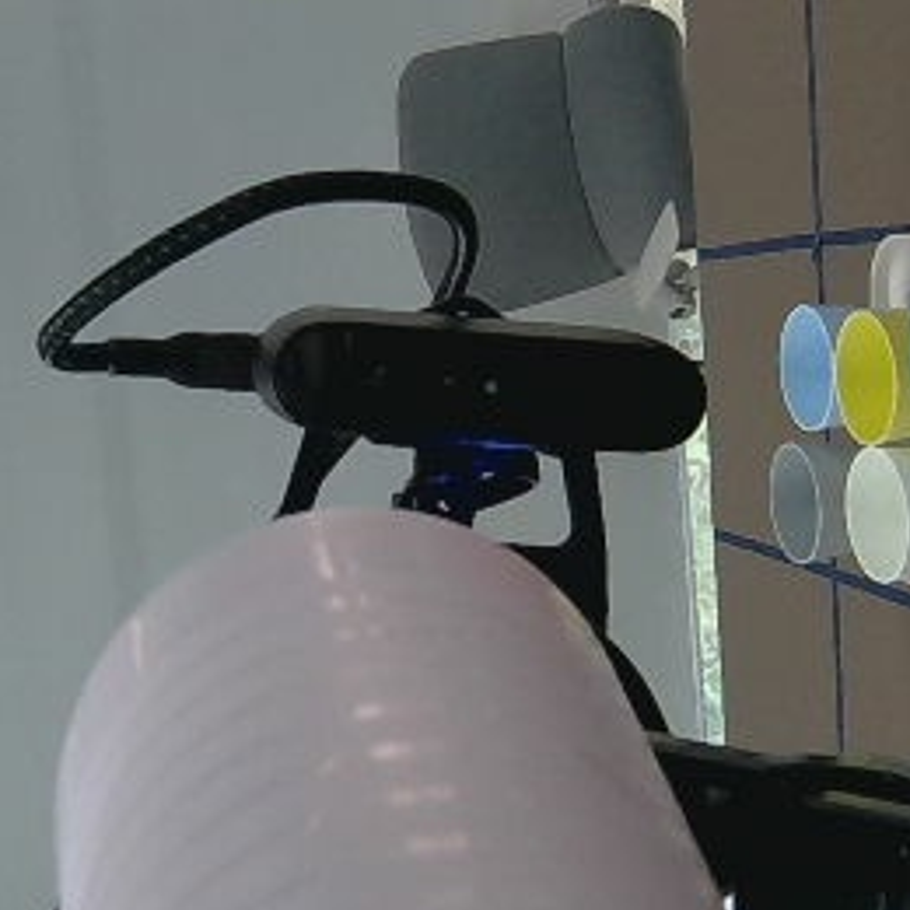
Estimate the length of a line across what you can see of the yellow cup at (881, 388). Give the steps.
Real size ~ 7.0 cm
Edges: (869, 313), (890, 438)
Size in the image = sqrt((890 - 869)**2 + (438 - 313)**2) = 127 px
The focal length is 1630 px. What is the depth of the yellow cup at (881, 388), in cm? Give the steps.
Distance = focal length * real size / size in the image = 1630 * 7.0 / 127 = 89.8 cm
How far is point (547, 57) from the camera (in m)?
2.080
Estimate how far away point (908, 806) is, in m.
0.265
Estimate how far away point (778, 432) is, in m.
1.249
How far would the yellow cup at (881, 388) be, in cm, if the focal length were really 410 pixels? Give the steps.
Distance = focal length * real size / size in the image = 410 * 7.0 / 127 = 22.6 cm
